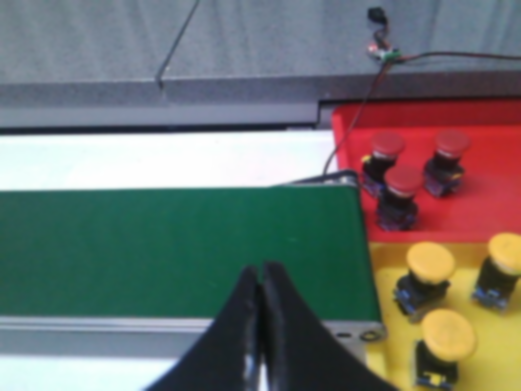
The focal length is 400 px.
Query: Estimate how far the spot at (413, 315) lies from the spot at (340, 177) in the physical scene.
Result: roughly 5.9 inches
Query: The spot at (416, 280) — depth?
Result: roughly 13.3 inches
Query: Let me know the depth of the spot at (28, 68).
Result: roughly 23.5 inches
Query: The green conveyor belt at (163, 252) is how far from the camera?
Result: roughly 14.4 inches
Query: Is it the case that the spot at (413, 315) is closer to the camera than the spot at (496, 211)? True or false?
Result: true
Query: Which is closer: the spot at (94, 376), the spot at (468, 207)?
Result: the spot at (94, 376)
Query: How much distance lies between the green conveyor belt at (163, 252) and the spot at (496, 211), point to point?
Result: roughly 14.5 inches
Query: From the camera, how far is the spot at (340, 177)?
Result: roughly 16.5 inches
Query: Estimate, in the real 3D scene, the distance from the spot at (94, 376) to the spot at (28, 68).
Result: roughly 18.1 inches
